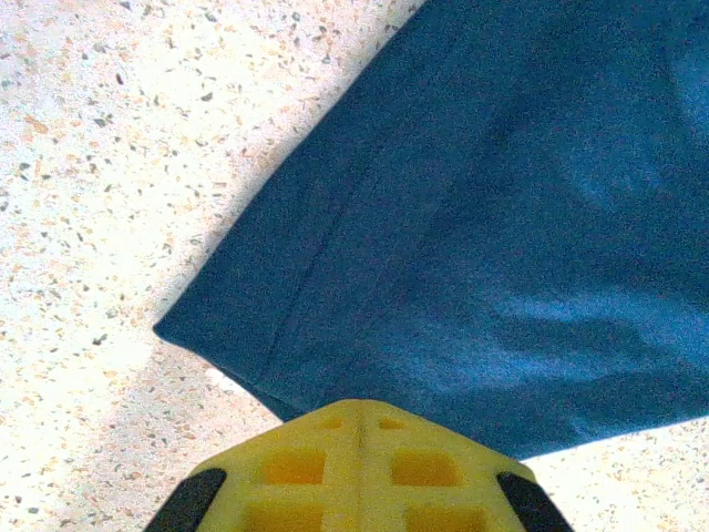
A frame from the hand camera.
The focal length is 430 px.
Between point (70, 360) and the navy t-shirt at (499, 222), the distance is 175 millimetres.
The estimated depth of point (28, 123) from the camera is 142 millimetres.
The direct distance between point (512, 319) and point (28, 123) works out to 195 millimetres.
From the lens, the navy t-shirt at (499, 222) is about 176 millimetres away.
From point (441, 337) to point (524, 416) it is 59 millimetres.
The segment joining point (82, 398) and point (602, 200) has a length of 226 millimetres.
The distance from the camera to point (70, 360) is 161 millimetres.
